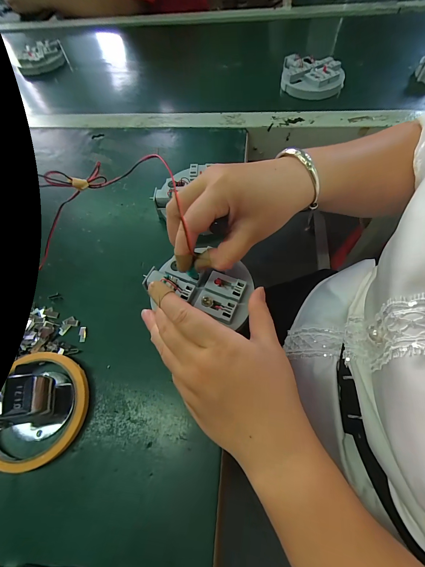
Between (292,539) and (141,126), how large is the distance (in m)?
0.527

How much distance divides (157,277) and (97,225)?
0.135 m

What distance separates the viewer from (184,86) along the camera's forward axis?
88.9 centimetres

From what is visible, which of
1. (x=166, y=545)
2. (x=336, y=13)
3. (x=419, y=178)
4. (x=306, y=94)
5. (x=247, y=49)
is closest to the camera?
(x=166, y=545)

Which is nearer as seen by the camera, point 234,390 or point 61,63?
point 234,390

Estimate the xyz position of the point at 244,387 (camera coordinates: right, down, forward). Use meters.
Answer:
(0.022, 0.071, 0.177)

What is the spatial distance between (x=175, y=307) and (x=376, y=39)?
0.810 m

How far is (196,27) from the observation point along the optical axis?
0.673 metres

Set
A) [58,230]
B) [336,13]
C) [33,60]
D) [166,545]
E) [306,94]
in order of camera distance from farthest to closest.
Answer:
[336,13] > [33,60] > [306,94] > [58,230] > [166,545]

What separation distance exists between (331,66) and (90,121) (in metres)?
0.425

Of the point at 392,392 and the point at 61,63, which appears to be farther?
the point at 61,63

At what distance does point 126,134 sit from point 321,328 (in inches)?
16.12

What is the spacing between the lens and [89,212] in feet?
1.100

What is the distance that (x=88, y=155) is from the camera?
1.302 ft

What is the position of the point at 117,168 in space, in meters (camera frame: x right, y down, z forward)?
(-0.142, -0.172, 0.384)

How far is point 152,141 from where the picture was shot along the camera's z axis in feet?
1.329

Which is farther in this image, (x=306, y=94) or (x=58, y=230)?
(x=306, y=94)

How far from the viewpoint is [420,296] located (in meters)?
0.171

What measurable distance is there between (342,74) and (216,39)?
471mm

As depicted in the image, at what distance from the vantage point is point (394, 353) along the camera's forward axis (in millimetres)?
168

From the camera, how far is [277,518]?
16.8cm

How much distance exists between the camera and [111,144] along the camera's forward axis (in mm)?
408

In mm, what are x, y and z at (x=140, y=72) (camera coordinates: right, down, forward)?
(-236, -690, 843)
